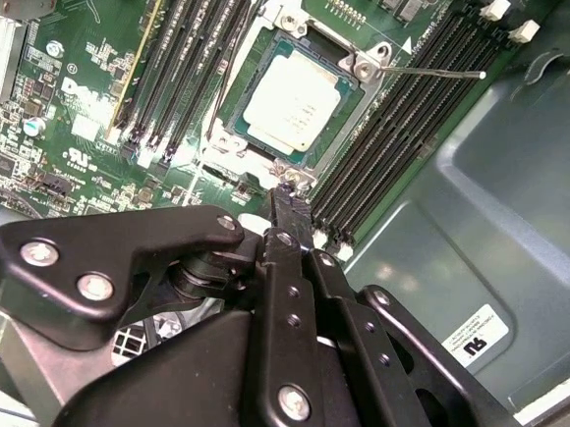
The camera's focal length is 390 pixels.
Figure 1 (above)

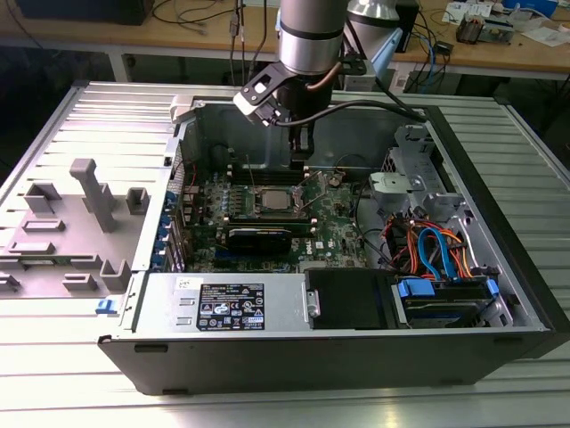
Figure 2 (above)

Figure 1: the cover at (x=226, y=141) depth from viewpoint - 21.9 cm
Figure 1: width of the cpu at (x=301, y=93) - 4.3 cm
